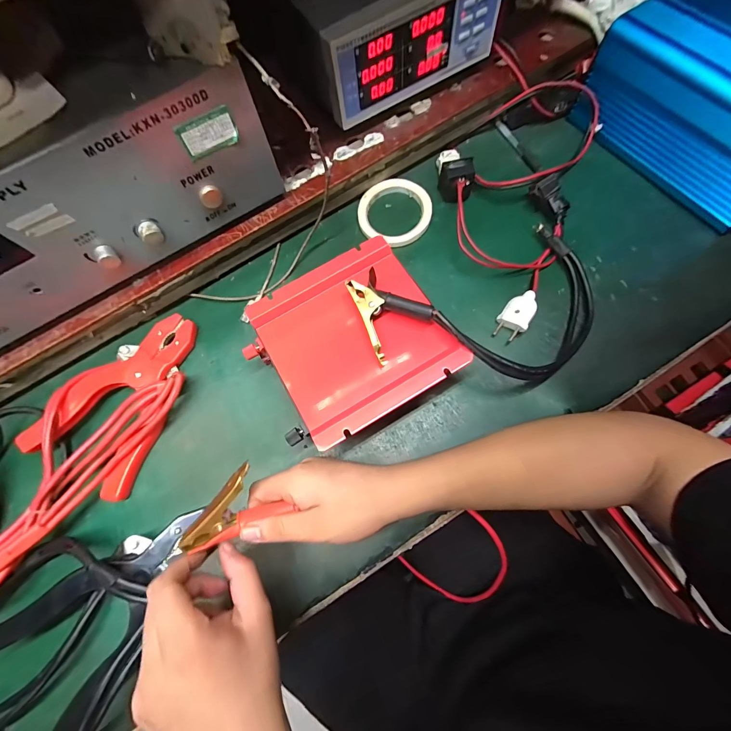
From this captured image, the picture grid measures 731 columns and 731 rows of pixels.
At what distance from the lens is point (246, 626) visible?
0.791 feet

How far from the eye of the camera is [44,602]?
12.27 inches

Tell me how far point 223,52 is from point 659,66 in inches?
17.69

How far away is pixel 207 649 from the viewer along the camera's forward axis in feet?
0.730

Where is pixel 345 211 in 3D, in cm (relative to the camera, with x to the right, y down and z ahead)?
(-2.7, -20.7, 45.1)

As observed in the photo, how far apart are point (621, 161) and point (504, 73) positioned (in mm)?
189

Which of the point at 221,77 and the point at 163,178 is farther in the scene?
the point at 163,178

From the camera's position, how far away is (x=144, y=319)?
16.44 inches

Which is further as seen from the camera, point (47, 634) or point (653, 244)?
point (653, 244)

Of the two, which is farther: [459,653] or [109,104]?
[459,653]

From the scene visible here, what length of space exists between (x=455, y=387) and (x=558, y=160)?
0.338m

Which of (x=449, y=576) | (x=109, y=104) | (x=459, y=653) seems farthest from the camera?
(x=449, y=576)

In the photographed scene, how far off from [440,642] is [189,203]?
0.571 metres

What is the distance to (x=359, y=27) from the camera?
325 mm

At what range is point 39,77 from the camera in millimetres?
258

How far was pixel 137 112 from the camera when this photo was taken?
25.7cm

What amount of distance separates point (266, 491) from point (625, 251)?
46.7 centimetres

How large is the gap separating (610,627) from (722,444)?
0.630ft

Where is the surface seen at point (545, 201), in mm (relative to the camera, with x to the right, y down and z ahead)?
(218, -199, 405)

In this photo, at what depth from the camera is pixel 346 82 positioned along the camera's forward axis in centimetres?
35.6

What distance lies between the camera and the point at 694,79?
0.343 metres

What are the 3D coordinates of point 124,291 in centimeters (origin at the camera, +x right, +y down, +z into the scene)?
(-27.1, -8.3, 37.6)

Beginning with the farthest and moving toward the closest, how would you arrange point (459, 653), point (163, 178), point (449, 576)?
1. point (449, 576)
2. point (459, 653)
3. point (163, 178)
